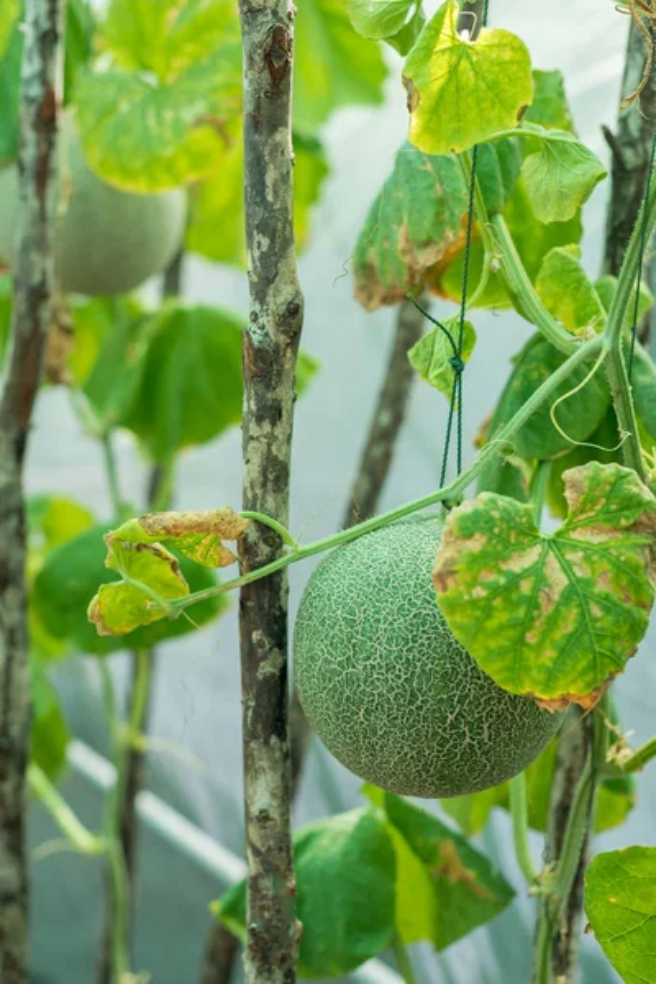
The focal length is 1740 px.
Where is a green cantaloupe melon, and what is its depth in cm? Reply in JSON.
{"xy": [405, 673], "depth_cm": 85.4}
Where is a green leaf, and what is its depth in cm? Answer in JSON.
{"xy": [84, 583], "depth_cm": 148.6}
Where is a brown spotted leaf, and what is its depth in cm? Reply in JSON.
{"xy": [423, 218], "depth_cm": 96.2}
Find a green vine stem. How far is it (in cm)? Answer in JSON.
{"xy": [409, 507], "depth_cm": 85.5}
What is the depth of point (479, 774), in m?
0.87
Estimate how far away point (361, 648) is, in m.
0.86
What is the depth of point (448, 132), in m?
0.83
